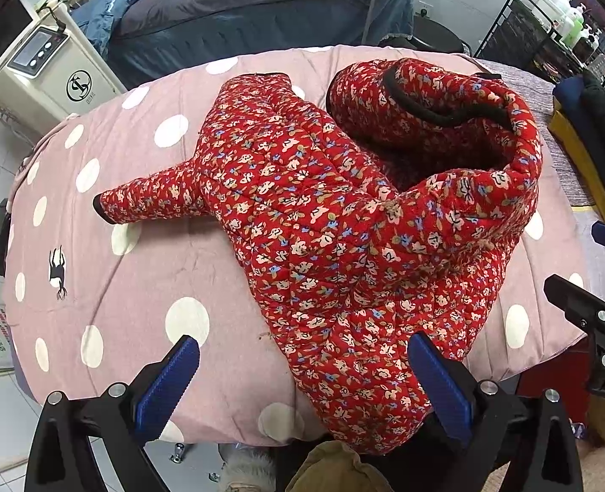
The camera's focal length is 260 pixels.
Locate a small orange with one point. Not in view.
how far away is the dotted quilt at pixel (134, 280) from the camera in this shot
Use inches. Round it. Approx. 13 inches.
